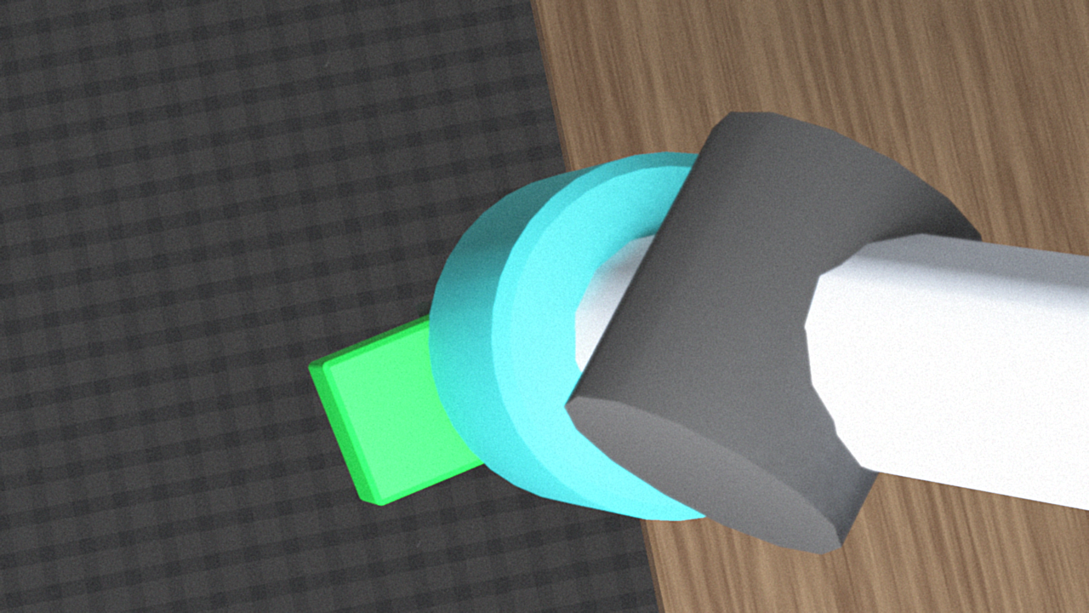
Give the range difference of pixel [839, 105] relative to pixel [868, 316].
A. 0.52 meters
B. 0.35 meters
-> A. 0.52 meters
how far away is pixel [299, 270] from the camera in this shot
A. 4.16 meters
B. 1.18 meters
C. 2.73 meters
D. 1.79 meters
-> D. 1.79 meters
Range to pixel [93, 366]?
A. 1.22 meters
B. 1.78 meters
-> B. 1.78 meters
